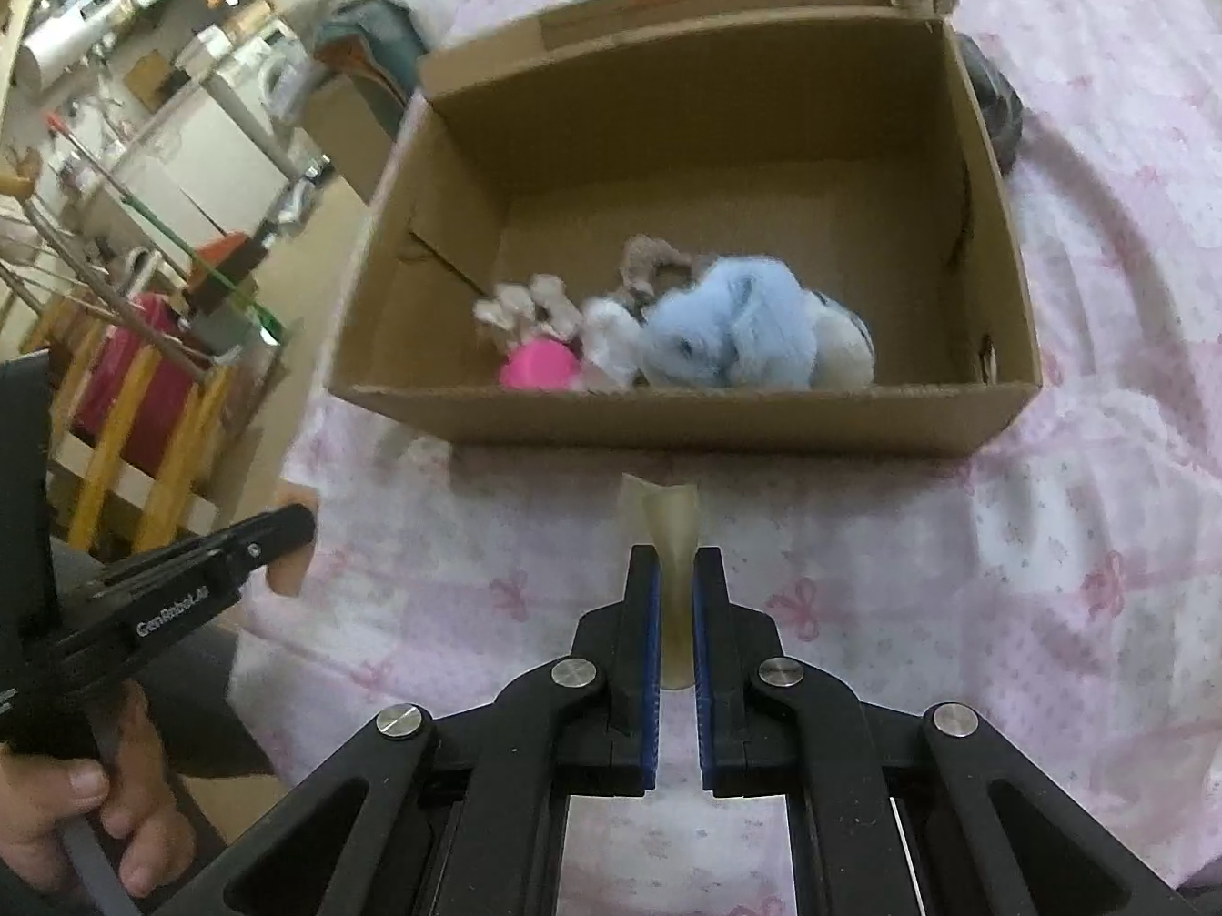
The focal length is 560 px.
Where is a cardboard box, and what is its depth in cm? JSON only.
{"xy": [794, 110], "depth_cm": 25.7}
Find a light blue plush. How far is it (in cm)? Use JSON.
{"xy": [738, 328], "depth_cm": 18.2}
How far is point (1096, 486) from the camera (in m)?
0.178
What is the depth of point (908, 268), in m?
0.259
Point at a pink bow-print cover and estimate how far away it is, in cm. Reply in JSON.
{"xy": [1143, 538], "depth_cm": 15.8}
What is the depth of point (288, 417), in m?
1.181
